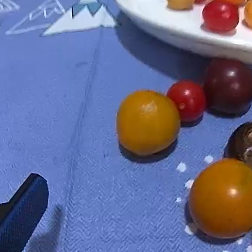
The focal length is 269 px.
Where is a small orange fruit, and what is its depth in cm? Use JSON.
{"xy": [226, 198], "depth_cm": 10.8}
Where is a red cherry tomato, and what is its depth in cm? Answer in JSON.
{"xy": [186, 100], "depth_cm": 16.6}
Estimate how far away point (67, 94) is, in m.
0.204
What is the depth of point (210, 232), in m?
0.110
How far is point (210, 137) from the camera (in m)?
0.170
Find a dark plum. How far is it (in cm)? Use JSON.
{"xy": [230, 86], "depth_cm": 17.0}
